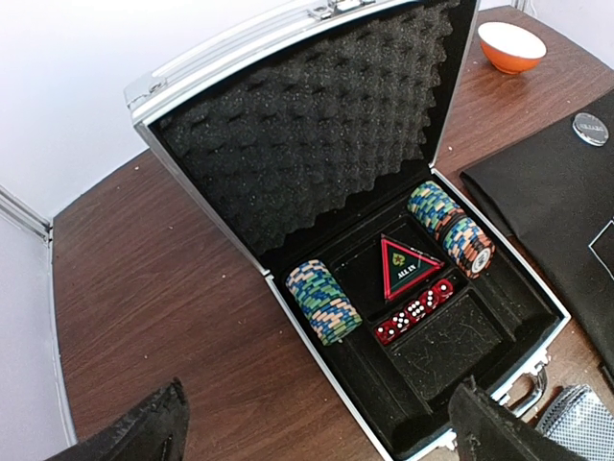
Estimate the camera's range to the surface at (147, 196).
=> 41.9 cm
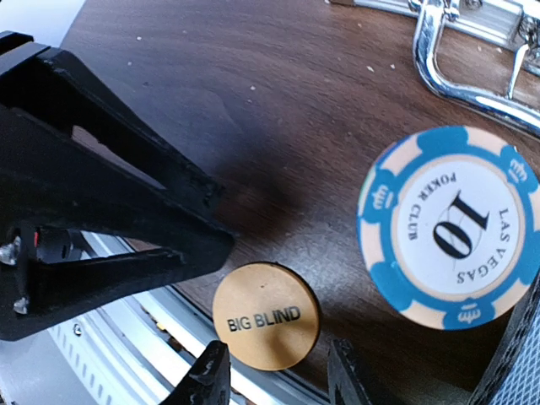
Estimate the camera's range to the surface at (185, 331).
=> 13.2 cm
